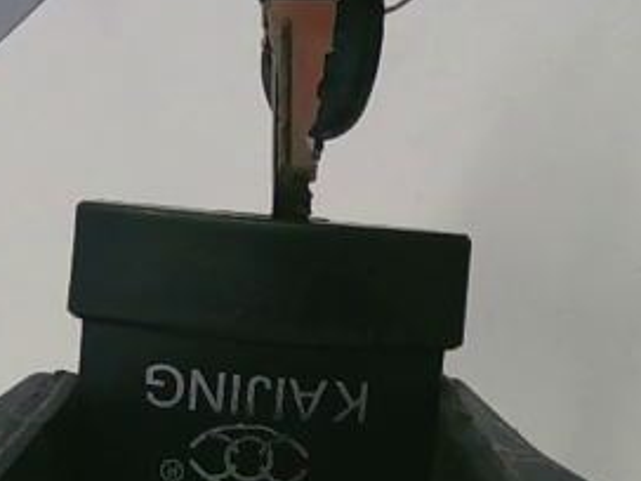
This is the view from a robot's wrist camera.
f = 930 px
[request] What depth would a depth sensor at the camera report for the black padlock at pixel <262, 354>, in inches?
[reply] 5.0
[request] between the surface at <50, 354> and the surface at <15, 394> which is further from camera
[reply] surface at <50, 354>
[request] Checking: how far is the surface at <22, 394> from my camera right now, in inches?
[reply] 5.0
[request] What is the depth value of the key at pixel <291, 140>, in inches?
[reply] 5.3
